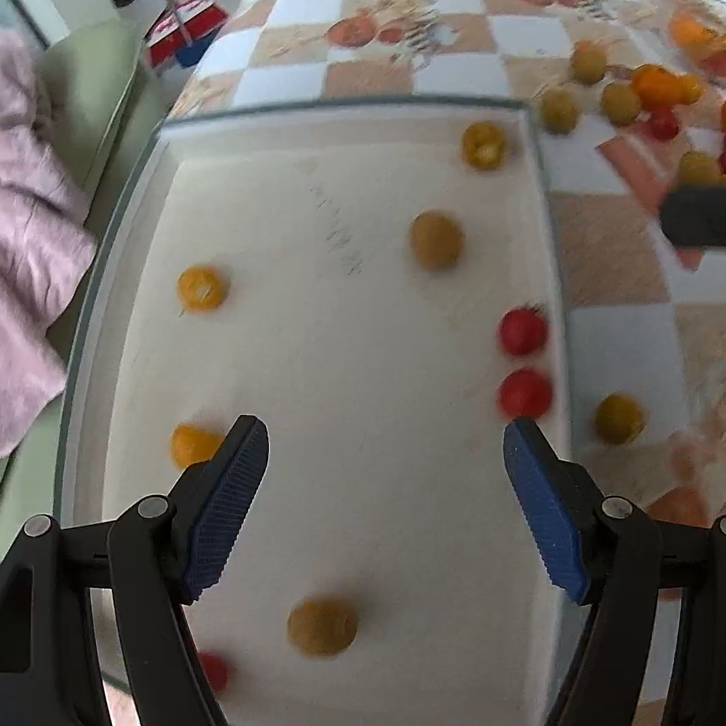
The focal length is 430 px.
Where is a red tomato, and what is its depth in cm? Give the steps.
Position in the image: (520, 332)
Endpoints: (523, 307), (523, 355)
Span in pixels = 355 − 307 = 48 px
Real span ≈ 2.0 cm
Distance = focal length × real span ÷ span in pixels = 430 × 2.0 ÷ 48 = 17.9 cm
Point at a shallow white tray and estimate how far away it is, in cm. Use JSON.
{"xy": [371, 367], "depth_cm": 17.8}
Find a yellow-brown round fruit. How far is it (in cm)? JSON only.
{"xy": [321, 623], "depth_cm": 12.5}
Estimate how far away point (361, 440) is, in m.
0.167
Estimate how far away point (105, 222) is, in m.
0.585
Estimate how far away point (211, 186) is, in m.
0.226
